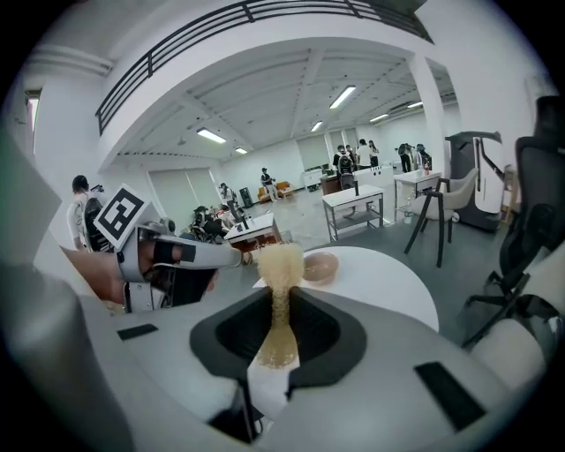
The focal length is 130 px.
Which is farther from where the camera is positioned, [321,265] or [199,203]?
[199,203]

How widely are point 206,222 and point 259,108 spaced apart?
3288 mm

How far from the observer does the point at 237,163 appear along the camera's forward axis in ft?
18.908

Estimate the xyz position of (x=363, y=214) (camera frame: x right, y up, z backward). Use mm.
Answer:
(1101, 112, -1691)

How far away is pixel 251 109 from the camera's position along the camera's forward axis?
2.534 metres

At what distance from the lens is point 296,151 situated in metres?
5.606

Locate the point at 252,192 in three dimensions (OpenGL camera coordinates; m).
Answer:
(-1.531, 1.491, -6.207)

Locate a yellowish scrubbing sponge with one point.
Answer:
[280,264]

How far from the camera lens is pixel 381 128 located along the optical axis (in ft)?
15.912

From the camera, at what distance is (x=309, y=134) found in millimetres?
5293

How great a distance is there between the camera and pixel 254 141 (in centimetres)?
506.4

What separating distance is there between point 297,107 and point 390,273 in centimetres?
405.3

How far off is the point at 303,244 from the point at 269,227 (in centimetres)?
102.6

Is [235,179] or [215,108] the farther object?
[235,179]

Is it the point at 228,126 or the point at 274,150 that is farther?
the point at 274,150

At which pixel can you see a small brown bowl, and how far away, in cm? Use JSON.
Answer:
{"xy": [320, 266], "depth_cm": 38.7}

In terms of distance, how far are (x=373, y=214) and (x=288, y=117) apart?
13.034 feet

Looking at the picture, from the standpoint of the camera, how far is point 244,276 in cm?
149.6

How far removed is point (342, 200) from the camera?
4.782ft
